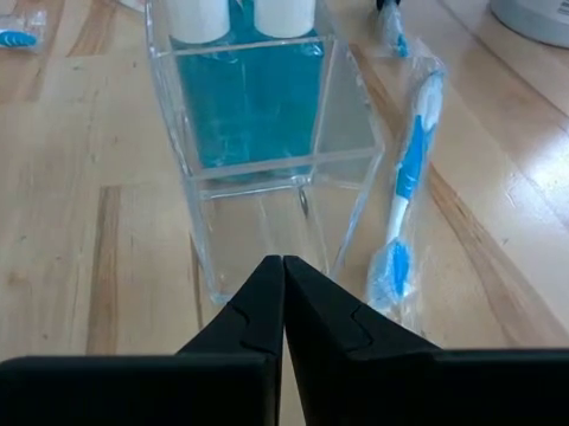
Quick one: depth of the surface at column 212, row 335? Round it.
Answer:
Roughly 6 cm
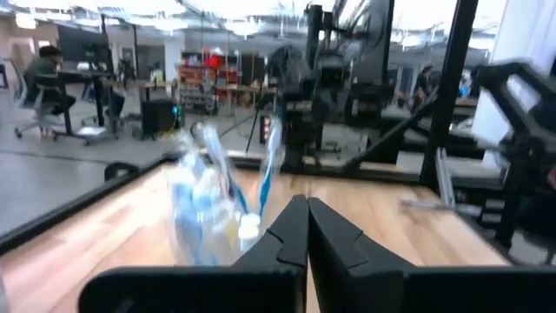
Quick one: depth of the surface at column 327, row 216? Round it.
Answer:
Roughly 9 cm
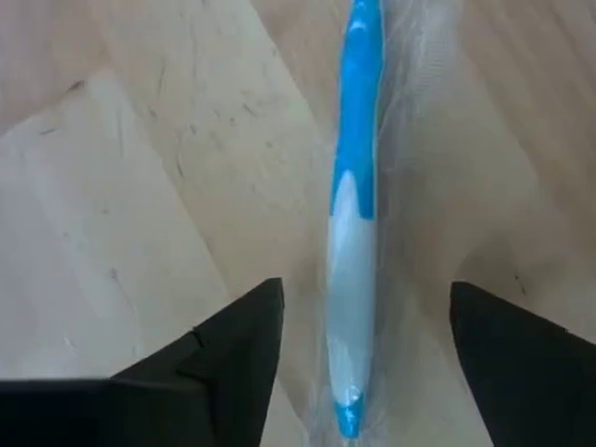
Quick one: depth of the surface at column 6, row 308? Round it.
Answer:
Roughly 13 cm
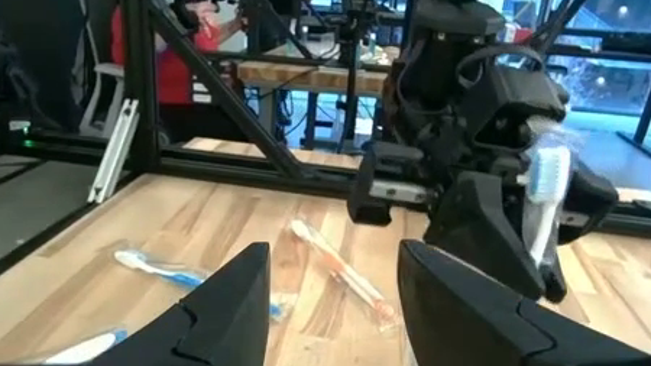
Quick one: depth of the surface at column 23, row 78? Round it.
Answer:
Roughly 70 cm
